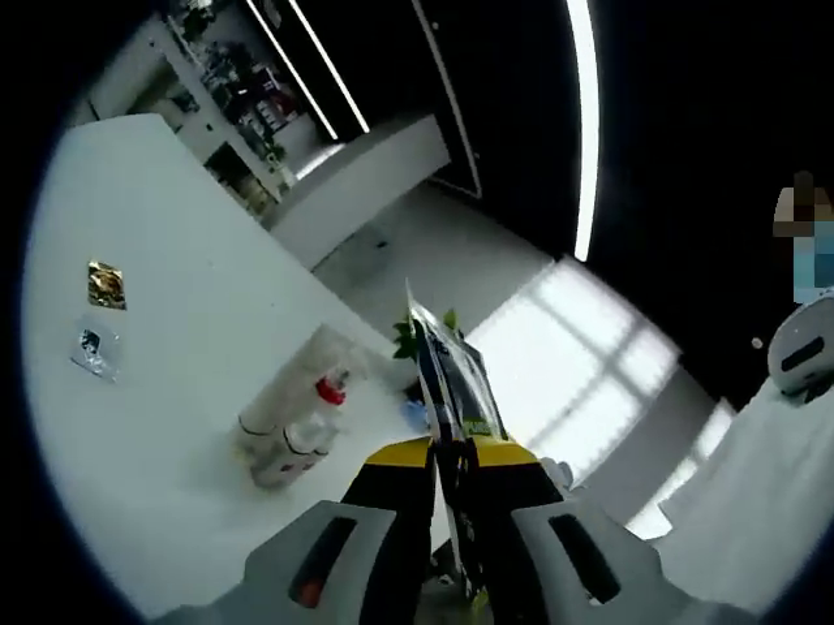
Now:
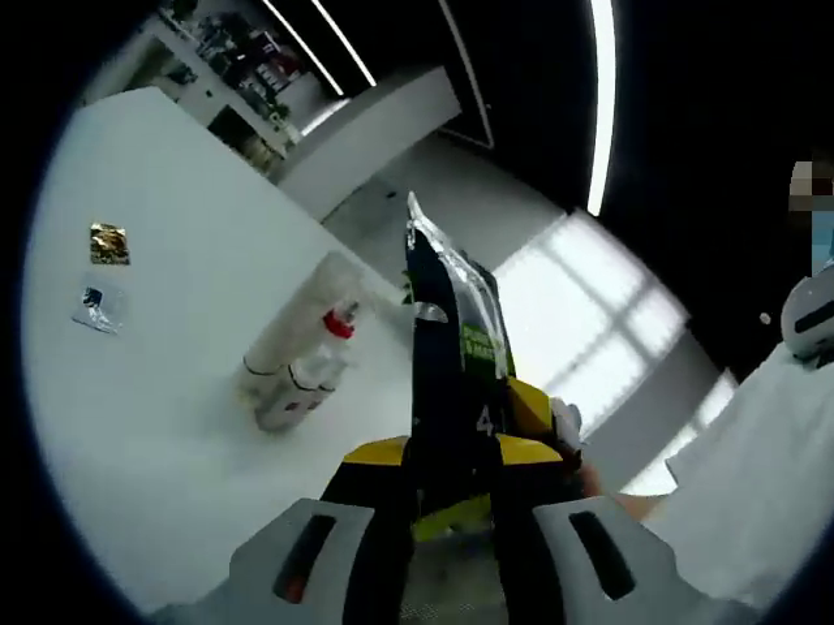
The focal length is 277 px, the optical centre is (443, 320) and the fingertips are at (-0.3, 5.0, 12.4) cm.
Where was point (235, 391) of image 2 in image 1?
[230, 447]
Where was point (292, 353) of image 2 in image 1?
[286, 418]
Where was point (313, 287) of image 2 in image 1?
[306, 355]
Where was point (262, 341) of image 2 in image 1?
[257, 404]
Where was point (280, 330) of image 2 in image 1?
[275, 394]
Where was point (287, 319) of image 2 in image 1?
[281, 384]
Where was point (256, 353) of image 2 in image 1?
[251, 414]
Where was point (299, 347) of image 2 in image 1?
[292, 412]
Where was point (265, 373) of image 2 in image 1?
[260, 433]
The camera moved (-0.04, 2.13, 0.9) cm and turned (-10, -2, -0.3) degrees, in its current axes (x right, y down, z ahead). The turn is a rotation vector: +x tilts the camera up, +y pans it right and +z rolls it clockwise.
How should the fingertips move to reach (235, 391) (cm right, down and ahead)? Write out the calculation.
In image 1: (230, 447)
Lens distortion: too large to triangulate
Estimated depth: about 22.3 cm
Right of the camera: about -22.1 cm
Down from the camera: about 7.5 cm
From the fingertips = (right, down, depth) - fingertips = (-22.1, 7.5, 22.3) - (-0.3, 5.0, 12.4) = (-21.8, 2.5, 9.9) cm
Would closing now pinch that exact spot? no
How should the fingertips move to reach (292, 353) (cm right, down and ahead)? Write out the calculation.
In image 1: (286, 418)
Lens distortion: too large to triangulate
Estimated depth: about 25.1 cm
Right of the camera: about -15.5 cm
Down from the camera: about 3.4 cm
From the fingertips = (right, down, depth) - fingertips = (-15.5, 3.4, 25.1) - (-0.3, 5.0, 12.4) = (-15.2, -1.6, 12.7) cm
Would closing now pinch that exact spot? no
